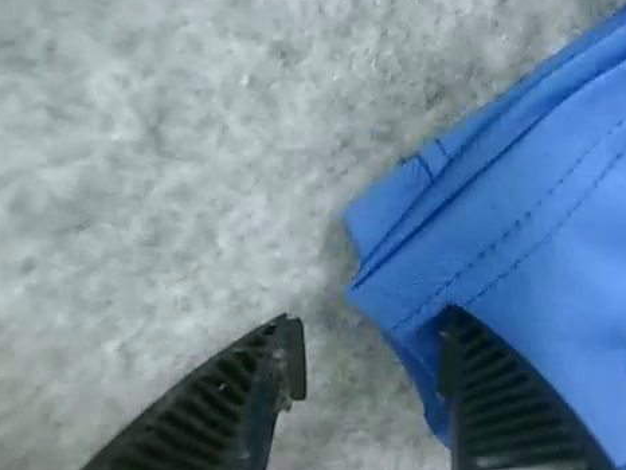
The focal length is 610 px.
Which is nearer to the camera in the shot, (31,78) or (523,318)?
(31,78)

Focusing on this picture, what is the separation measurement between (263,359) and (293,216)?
0.113 feet

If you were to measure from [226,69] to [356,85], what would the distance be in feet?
0.092

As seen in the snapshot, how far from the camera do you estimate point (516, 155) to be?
0.125 metres

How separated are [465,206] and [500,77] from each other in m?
0.035

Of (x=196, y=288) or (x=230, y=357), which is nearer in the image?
(x=230, y=357)

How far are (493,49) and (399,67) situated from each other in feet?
0.079

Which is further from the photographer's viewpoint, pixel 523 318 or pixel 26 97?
pixel 523 318

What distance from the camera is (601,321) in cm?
13.6

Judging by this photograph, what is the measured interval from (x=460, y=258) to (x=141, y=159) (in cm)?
6.8

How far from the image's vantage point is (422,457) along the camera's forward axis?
0.195 metres

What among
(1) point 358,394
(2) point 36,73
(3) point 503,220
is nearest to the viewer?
(2) point 36,73

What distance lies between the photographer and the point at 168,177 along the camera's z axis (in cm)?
12.1

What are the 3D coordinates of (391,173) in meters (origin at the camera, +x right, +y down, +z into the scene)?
(0.018, -0.014, 0.136)

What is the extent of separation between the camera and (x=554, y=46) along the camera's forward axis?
143 millimetres

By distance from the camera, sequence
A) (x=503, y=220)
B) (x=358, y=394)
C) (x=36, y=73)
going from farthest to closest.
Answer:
1. (x=358, y=394)
2. (x=503, y=220)
3. (x=36, y=73)

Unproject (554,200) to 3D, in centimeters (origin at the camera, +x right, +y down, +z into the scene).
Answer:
(5.1, -0.7, 12.8)

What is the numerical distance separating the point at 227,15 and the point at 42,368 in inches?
3.16

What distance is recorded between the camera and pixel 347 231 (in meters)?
0.143

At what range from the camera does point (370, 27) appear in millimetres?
123

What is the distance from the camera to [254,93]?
12.0 cm

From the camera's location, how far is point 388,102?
0.434ft

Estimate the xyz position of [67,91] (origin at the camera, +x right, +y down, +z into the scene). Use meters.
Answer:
(-0.042, -0.025, 0.107)
